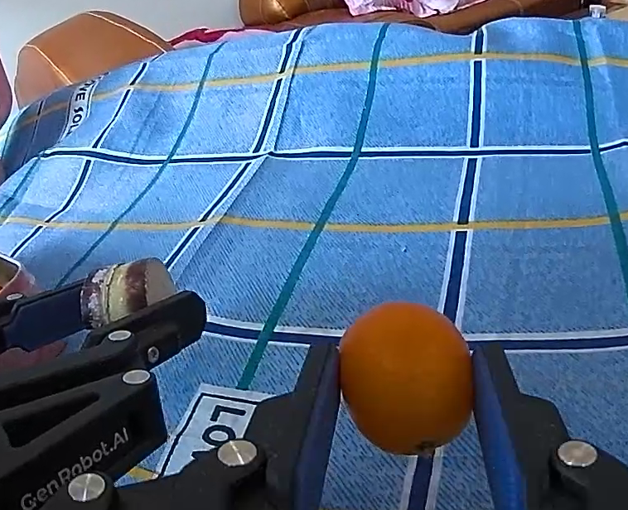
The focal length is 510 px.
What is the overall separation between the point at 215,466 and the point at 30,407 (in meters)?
0.052

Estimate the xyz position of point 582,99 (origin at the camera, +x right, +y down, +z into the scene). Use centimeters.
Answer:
(18.0, -10.6, 29.9)

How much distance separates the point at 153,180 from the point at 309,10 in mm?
2111

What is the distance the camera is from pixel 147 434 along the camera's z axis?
11.1 cm

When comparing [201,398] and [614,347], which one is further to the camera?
[201,398]

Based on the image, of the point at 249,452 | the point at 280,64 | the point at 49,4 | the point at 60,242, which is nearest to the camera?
the point at 249,452

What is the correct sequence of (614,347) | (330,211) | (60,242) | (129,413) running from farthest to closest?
(60,242)
(330,211)
(614,347)
(129,413)

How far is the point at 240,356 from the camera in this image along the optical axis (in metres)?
0.218

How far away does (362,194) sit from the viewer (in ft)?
0.980

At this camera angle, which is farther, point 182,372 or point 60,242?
point 60,242

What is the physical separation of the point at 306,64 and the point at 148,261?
26.0 centimetres

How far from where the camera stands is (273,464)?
0.081 metres

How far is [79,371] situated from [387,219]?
19.1 cm

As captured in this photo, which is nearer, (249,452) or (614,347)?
(249,452)

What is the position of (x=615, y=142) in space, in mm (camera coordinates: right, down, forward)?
(189, -70, 275)

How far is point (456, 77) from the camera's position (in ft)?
1.090

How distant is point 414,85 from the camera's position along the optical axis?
0.344 meters

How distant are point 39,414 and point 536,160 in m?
0.289

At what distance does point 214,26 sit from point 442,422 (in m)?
2.635

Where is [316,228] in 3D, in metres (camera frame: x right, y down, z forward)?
(0.001, -0.014, 0.280)

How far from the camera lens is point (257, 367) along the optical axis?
0.693 ft

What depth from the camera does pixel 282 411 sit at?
9.6 centimetres

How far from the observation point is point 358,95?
1.175 feet
